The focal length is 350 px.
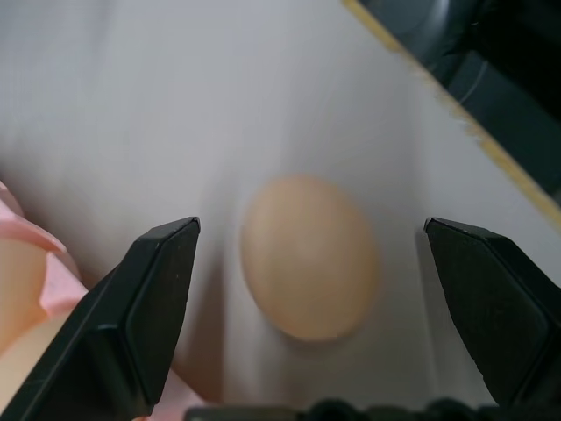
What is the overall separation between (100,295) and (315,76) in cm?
10.8

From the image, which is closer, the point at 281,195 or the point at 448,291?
the point at 448,291

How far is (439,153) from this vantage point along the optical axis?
4.43 inches

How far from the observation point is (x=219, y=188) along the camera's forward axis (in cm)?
12.8

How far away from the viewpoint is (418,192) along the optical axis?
11.0 cm

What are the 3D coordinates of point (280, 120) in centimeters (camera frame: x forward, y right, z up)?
(13.1, 0.0, 3.5)

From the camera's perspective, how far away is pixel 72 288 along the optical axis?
4.01 inches

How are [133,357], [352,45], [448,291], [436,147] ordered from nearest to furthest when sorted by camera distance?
[133,357] → [448,291] → [436,147] → [352,45]

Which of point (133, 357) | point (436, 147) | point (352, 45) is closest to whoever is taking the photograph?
point (133, 357)

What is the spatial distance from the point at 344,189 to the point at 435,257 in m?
0.035

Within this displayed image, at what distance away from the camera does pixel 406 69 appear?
124 mm

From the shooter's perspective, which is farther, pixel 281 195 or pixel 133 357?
pixel 281 195

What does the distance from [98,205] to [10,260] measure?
0.139ft

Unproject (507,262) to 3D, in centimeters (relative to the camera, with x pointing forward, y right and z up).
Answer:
(7.0, 4.6, -1.0)

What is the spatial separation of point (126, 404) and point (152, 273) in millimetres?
25

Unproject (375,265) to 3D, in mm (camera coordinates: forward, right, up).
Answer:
(103, 28, -16)

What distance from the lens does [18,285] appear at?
9.7 centimetres

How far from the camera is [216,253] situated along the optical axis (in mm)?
119

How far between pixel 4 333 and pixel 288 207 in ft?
0.285

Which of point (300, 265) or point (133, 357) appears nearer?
point (133, 357)

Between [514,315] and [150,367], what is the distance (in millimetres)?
72

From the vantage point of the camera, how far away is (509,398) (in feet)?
0.223

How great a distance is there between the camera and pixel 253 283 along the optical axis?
11.1cm
